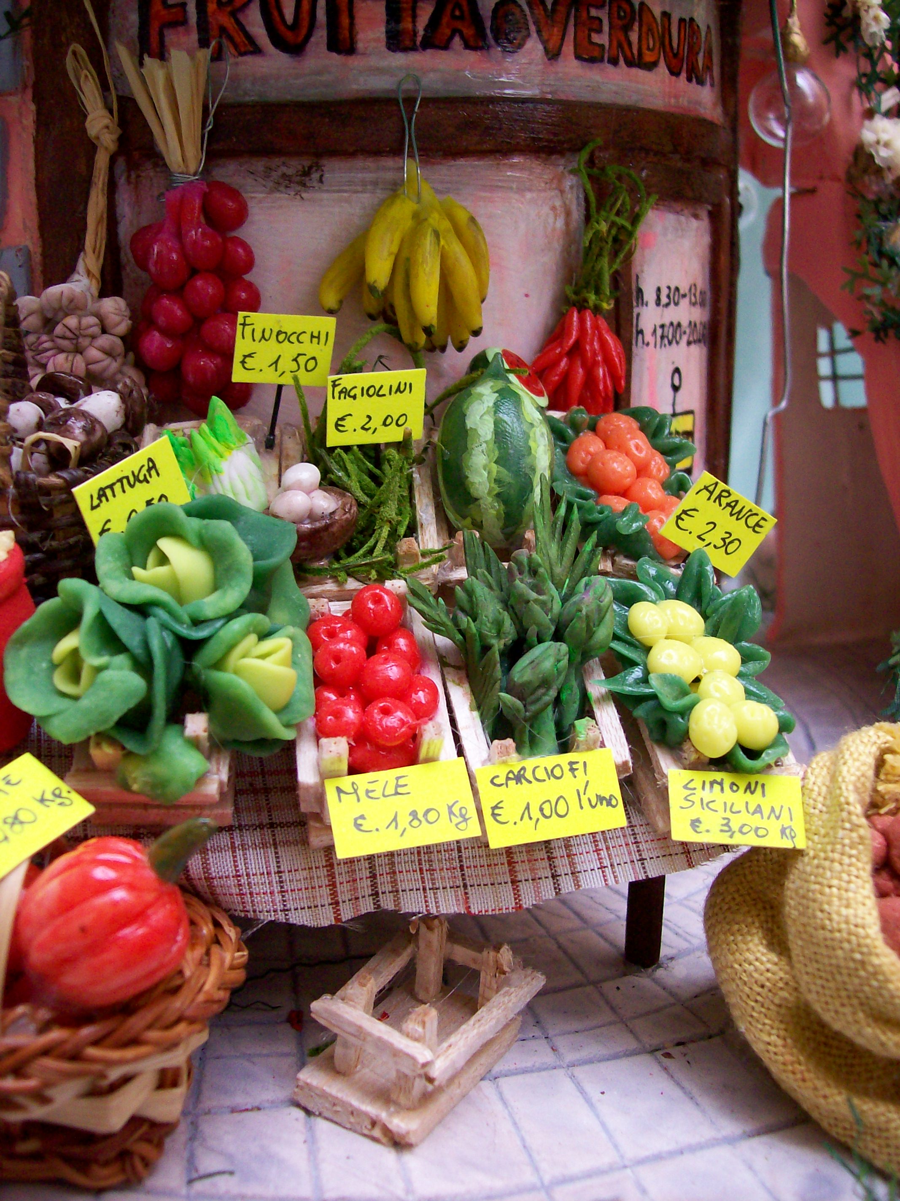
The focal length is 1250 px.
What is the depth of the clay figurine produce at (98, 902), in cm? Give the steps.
Opposite edges: (5, 1000), (215, 825)
Actual span ≈ 4.4 cm
Span in pixels = √((215 - 5)² + (1000 - 825)²) = 273 px
Depth = focal length · actual span / span in pixels = 1250 · 4.4 / 273 = 20.1 cm
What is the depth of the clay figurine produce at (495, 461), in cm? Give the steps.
Opposite edges: (495, 349), (495, 548)
Actual span ≈ 4.2 cm
Span in pixels = 548 - 349 = 199 px
Depth = focal length · actual span / span in pixels = 1250 · 4.2 / 199 = 26.4 cm
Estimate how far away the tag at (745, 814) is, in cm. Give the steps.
Opposite edges: (668, 804), (803, 812)
Actual span ≈ 2.3 cm
Span in pixels = √((803 - 668)² + (812 - 804)²) = 135 px
Depth = focal length · actual span / span in pixels = 1250 · 2.3 / 135 = 21.3 cm
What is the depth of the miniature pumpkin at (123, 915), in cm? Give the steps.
Opposite edges: (5, 1000), (216, 826)
Actual span ≈ 4.4 cm
Span in pixels = √((216 - 5)² + (1000 - 826)²) = 273 px
Depth = focal length · actual span / span in pixels = 1250 · 4.4 / 273 = 20.1 cm
